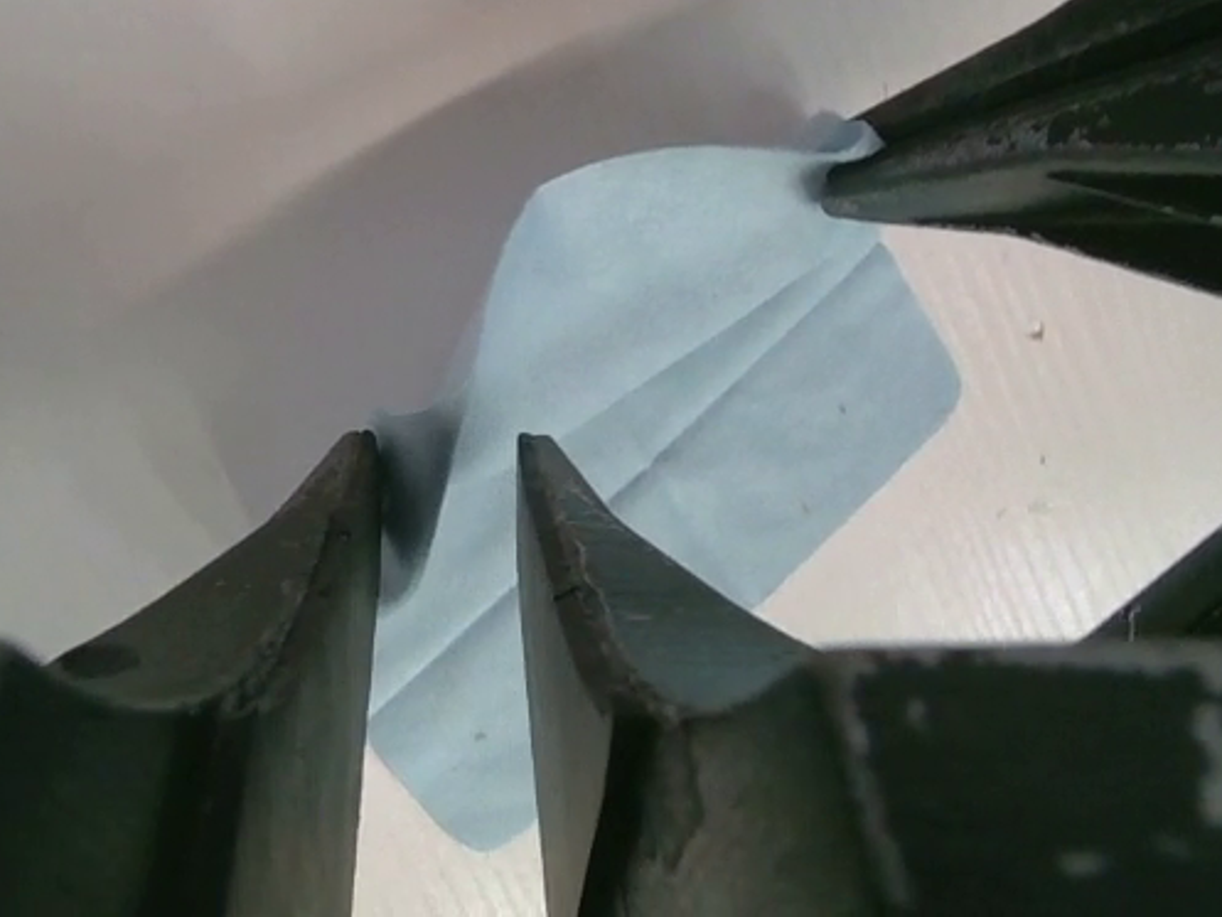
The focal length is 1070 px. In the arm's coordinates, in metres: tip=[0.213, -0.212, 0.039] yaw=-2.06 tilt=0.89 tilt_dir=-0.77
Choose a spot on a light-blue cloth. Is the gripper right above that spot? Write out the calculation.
Light-blue cloth: pixel (701, 340)
Where the gripper would land: (394, 435)
Offset right in the image ≈ 0.059 m
Offset up in the image ≈ 0.014 m
Image right, in the arm's axes = (cos(yaw), sin(yaw)) = (cos(-2.06), sin(-2.06)) = (-0.470, -0.883)
Image up, in the arm's axes = (-sin(yaw), cos(yaw)) = (0.883, -0.470)
Move = offset right · image right + offset up · image up = 0.059 · (-0.470, -0.883) + 0.014 · (0.883, -0.470) = (-0.015, -0.059) m
New position = tip + move = (0.213, -0.212) + (-0.015, -0.059) = (0.198, -0.271) m
Distance to move = √((-0.015)² + (-0.059)²) = 0.061 m
Lined up (within 0.02 m)? 0.061 ≥ 0.02, so no
